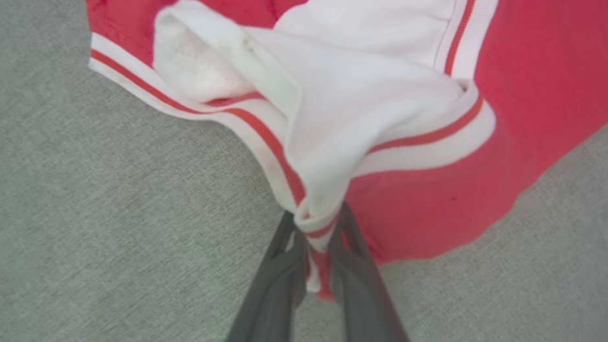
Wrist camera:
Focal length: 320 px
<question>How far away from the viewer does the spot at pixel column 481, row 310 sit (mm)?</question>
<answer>around 152 mm</answer>
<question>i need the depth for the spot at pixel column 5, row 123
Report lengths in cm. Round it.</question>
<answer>around 16 cm</answer>
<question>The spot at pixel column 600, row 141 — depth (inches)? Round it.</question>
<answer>around 6 in</answer>
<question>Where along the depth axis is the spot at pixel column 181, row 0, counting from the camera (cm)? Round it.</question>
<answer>around 14 cm</answer>
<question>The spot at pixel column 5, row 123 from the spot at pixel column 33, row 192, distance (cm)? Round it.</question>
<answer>around 4 cm</answer>
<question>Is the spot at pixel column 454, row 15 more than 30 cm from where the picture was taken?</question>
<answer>no</answer>
